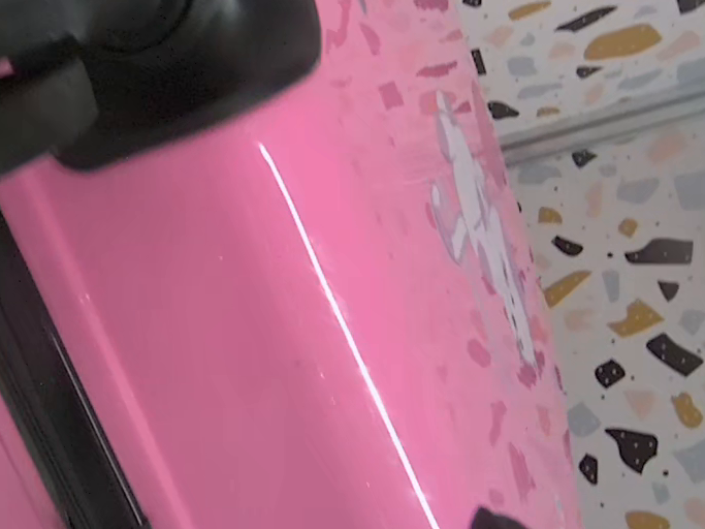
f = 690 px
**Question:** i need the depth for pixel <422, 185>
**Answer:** Around 307 mm.

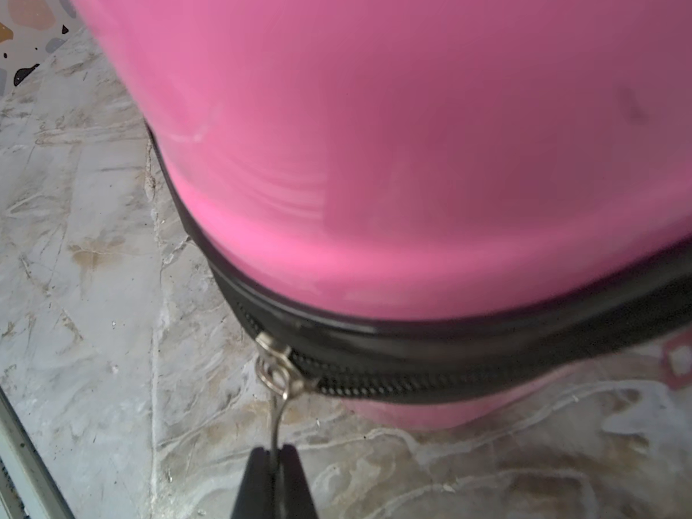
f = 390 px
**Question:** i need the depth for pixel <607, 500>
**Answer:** Around 171 mm.

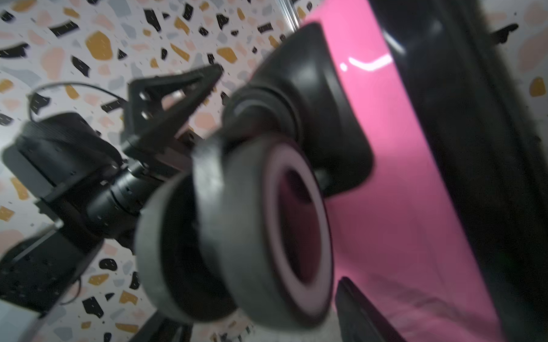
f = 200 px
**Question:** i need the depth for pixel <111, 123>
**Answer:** Around 501 mm.

